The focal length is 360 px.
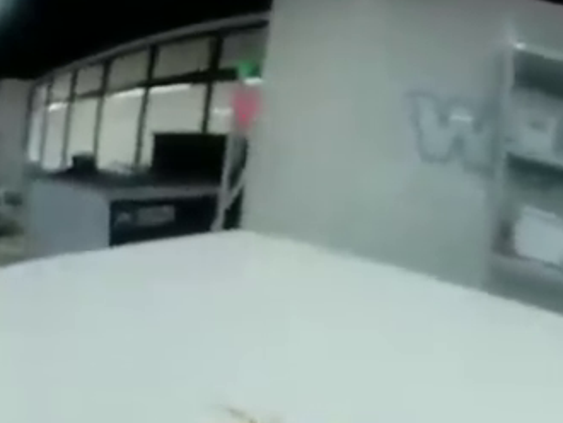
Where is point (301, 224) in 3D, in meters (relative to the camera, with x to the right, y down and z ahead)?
(0.156, 0.101, 2.870)

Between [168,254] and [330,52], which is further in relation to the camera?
[330,52]

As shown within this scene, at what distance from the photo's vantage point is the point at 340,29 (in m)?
2.697

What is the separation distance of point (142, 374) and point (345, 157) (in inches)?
104.52

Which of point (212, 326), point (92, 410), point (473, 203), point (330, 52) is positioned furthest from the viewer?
point (330, 52)

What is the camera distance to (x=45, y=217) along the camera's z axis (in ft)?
7.070

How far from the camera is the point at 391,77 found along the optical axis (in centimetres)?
264.1

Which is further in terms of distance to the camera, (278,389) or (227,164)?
(227,164)

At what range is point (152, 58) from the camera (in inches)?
154.98

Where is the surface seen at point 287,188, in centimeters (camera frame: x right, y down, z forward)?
(4.9, -18.4, 288.4)

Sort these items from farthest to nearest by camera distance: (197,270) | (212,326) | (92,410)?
(197,270)
(212,326)
(92,410)

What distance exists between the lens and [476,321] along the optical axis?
49.7 cm

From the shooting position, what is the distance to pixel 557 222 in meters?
1.853

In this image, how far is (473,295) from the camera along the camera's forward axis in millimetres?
635

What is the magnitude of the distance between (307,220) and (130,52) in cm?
323.5

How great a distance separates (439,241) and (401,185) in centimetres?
50.7

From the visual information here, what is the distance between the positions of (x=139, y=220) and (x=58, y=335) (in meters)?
1.874

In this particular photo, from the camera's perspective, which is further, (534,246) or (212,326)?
(534,246)

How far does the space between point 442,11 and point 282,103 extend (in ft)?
5.164

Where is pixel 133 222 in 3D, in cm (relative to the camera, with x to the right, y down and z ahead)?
(-86.7, 4.9, 201.2)

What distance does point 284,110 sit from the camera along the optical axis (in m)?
2.849

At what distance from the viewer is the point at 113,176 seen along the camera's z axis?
2309mm

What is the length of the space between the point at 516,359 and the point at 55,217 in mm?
2509
